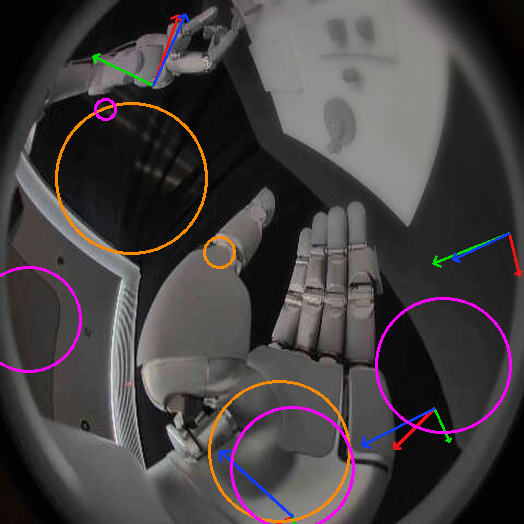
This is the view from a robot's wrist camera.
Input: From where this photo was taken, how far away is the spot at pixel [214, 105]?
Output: Around 0.552 m
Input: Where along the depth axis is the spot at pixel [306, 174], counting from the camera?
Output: Around 0.359 m
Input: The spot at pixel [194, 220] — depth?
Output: Around 0.902 m
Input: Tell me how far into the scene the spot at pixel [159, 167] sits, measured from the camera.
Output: Around 0.656 m
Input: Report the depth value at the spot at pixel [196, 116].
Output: Around 0.558 m
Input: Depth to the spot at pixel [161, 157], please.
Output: Around 0.624 m
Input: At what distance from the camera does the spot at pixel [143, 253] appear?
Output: Around 1.020 m
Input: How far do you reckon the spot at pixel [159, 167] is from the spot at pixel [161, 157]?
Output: Around 0.053 m
